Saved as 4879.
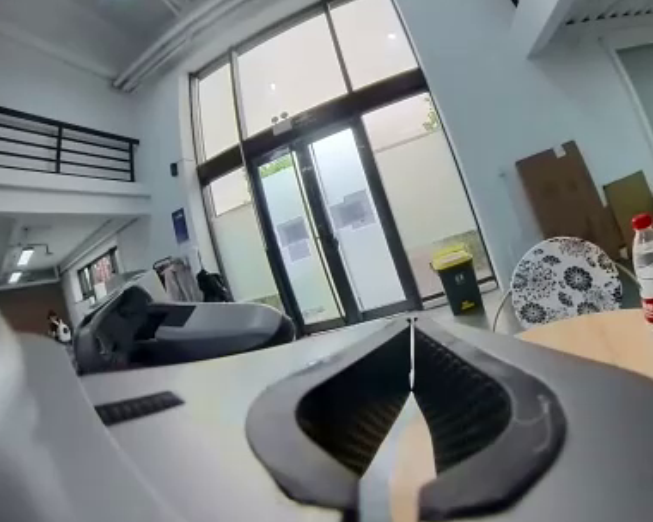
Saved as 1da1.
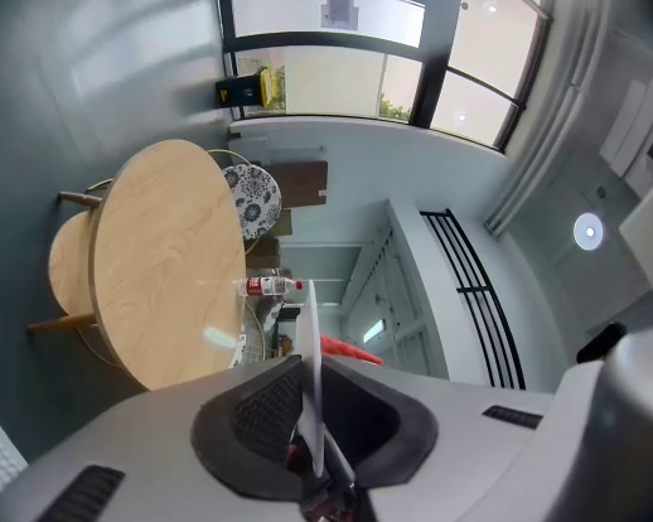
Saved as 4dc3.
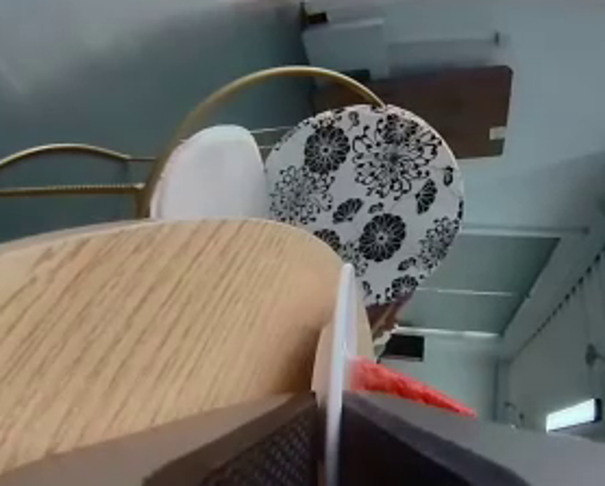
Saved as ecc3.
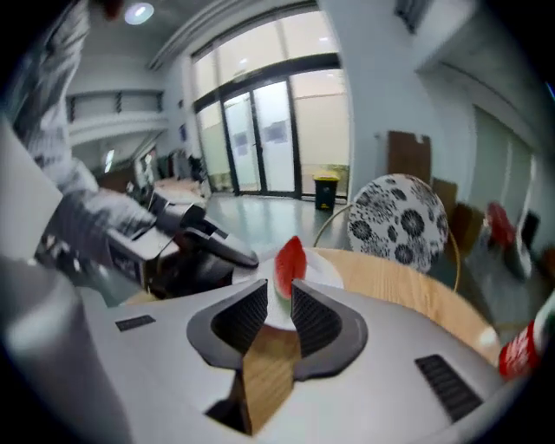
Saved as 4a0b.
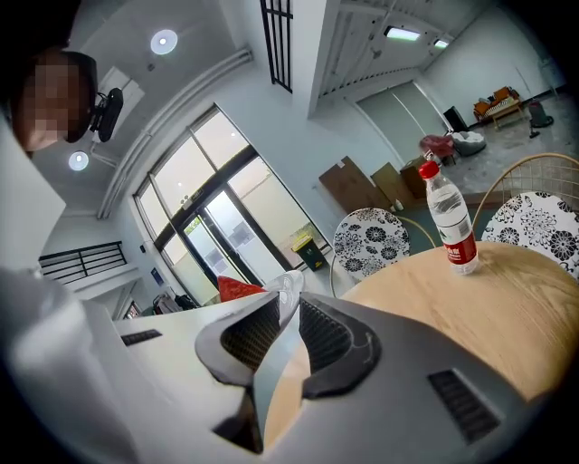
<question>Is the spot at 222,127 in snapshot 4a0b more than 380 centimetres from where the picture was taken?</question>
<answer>No</answer>
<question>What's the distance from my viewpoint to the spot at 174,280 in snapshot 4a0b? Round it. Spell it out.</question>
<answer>Two hundred seventy-two centimetres</answer>
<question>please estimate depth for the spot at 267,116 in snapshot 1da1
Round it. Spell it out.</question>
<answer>Two hundred six centimetres</answer>
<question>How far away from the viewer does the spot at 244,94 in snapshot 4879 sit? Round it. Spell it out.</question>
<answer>Three hundred thirty-nine centimetres</answer>
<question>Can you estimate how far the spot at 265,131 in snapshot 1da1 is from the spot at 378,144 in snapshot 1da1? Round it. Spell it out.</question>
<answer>One hundred forty-five centimetres</answer>
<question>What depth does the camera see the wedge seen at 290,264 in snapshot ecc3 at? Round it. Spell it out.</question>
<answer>Fifteen centimetres</answer>
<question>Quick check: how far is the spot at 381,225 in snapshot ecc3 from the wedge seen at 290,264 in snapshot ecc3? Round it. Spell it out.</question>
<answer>Forty-nine centimetres</answer>
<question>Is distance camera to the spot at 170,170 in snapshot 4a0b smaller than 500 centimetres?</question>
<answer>Yes</answer>
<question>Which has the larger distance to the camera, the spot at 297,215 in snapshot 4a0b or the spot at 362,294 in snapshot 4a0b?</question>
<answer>The spot at 297,215 in snapshot 4a0b</answer>
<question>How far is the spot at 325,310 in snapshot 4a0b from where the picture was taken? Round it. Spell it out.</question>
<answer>Seven centimetres</answer>
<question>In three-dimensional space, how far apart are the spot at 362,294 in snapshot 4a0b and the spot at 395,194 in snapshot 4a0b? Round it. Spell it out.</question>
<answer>Two hundred seventy centimetres</answer>
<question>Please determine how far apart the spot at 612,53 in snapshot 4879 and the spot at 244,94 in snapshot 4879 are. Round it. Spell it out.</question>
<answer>Four hundred eighty-three centimetres</answer>
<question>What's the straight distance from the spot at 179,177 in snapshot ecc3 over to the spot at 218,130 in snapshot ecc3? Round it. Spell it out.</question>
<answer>One hundred fifty-one centimetres</answer>
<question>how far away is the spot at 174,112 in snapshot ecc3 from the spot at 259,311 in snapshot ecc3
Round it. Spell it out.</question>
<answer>Four hundred sixty-six centimetres</answer>
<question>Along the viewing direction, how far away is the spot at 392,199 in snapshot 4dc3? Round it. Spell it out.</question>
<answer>Fifty-eight centimetres</answer>
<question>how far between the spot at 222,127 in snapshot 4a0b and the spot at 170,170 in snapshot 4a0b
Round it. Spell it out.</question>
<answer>One hundred sixty-seven centimetres</answer>
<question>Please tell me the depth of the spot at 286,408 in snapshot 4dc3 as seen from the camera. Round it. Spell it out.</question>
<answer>Ten centimetres</answer>
